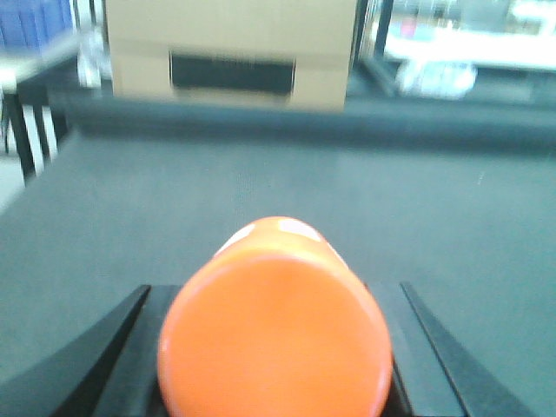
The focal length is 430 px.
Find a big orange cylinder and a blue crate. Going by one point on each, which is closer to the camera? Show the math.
Big orange cylinder: pixel (274, 332), depth: about 8.1 cm
Blue crate: pixel (29, 22), depth: about 120.7 cm
Depths: 8.1 < 120.7
Answer: big orange cylinder
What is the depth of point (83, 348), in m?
0.082
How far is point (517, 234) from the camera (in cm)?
65.7
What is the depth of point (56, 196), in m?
0.685
